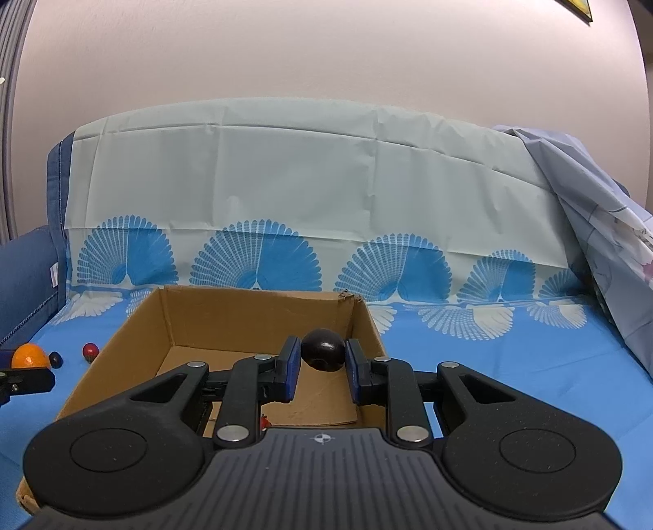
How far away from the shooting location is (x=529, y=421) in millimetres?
54

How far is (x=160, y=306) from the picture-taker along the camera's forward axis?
0.388 meters

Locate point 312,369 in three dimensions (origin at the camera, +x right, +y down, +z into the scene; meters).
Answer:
(-0.015, 0.134, 0.411)

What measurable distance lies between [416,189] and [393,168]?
0.068 m

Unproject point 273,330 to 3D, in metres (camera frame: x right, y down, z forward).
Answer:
(-0.071, 0.078, 0.419)

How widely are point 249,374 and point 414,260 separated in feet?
1.974

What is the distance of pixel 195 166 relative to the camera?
561mm

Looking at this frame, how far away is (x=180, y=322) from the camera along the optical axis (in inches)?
16.06

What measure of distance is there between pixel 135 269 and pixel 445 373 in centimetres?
66.9

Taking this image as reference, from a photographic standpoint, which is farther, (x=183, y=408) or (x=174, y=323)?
(x=174, y=323)

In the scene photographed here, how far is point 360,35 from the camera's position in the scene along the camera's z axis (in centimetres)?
62.6

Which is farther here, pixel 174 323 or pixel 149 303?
pixel 174 323

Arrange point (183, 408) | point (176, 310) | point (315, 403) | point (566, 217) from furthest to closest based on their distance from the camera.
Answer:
point (566, 217)
point (176, 310)
point (315, 403)
point (183, 408)

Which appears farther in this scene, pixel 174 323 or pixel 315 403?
pixel 174 323

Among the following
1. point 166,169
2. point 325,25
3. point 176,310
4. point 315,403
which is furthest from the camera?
point 325,25

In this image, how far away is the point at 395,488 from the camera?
4.1cm

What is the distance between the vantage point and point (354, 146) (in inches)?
23.46

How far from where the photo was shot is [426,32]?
24.70 inches

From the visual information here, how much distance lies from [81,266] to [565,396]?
3.343 ft

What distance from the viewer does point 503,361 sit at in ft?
1.542

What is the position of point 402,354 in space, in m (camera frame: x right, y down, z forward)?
(0.135, 0.138, 0.498)

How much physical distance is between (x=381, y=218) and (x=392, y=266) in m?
0.107

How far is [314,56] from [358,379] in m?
0.807
